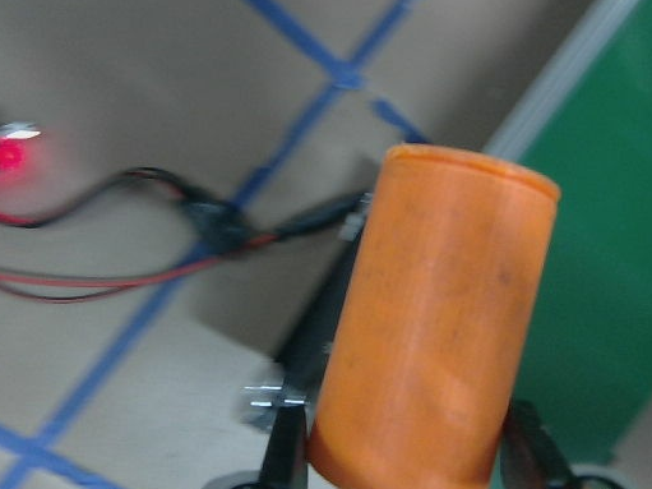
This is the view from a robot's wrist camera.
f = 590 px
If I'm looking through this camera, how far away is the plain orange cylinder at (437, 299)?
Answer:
Close to 133 mm.
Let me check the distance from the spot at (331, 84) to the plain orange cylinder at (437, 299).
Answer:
Estimated: 201 mm.
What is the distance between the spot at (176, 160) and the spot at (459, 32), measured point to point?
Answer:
About 168 mm.
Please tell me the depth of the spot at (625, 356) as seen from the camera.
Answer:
About 295 mm.
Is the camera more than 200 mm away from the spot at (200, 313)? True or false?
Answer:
True.
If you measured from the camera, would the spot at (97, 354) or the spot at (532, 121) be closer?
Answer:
The spot at (532, 121) is the nearer one.
